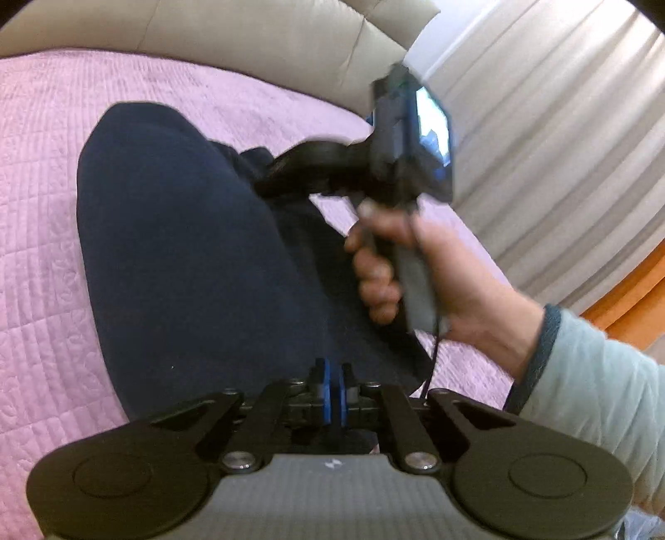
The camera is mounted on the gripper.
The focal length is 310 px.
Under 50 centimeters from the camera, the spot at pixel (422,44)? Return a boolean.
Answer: false
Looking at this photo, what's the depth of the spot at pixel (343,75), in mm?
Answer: 840 millimeters
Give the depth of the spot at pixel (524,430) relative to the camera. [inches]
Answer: 2.5 inches
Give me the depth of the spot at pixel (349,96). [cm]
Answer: 93.5 centimeters
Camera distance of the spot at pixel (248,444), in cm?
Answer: 6.4 centimeters
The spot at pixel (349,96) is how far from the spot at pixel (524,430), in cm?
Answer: 112.5 centimeters
